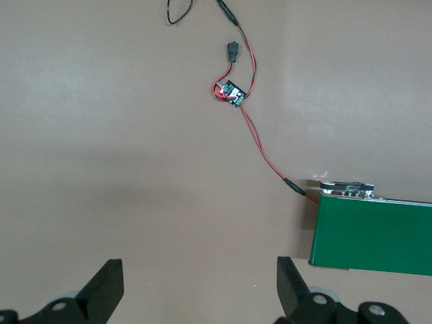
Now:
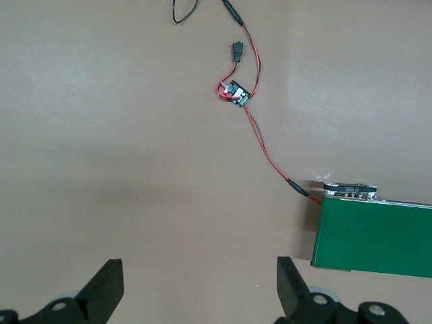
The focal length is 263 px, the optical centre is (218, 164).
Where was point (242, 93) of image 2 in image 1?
[238, 93]
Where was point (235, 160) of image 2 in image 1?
[232, 160]
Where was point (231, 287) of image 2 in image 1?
[230, 287]
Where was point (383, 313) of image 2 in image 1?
on the gripper
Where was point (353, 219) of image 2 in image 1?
[350, 217]
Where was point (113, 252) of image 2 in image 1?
[112, 253]
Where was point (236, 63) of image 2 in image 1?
[232, 63]
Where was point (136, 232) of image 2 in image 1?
[133, 233]
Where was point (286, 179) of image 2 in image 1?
[283, 178]
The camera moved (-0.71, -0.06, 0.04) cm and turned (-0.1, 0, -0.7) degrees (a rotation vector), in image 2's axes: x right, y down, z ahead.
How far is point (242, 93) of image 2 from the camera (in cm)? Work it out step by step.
Match in image 1: (238, 93)
Lens distortion: small
Corrected for the turn = (238, 93) rotated by (0.1, 0, 0.7) degrees = (239, 93)
Parallax in x = 239 − 242 = -3 px, too small to triangulate
Estimated depth ≈ 54.4 cm
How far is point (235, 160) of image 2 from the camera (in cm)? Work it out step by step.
Match in image 1: (232, 160)
Lens distortion: small
Corrected for the turn = (232, 160) rotated by (0.1, 0, 0.7) degrees = (232, 160)
Parallax in x = 232 − 235 = -3 px, too small to triangulate
Estimated depth ≈ 57.7 cm
